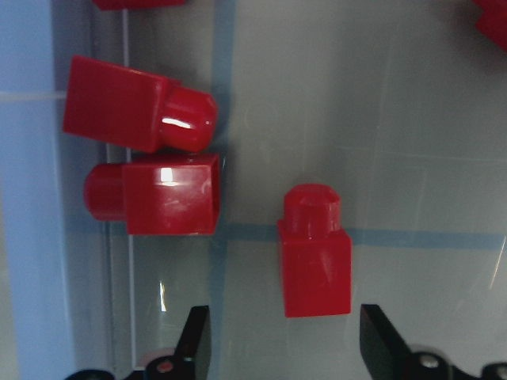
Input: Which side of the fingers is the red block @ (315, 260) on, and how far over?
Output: 1.4cm right, more or less.
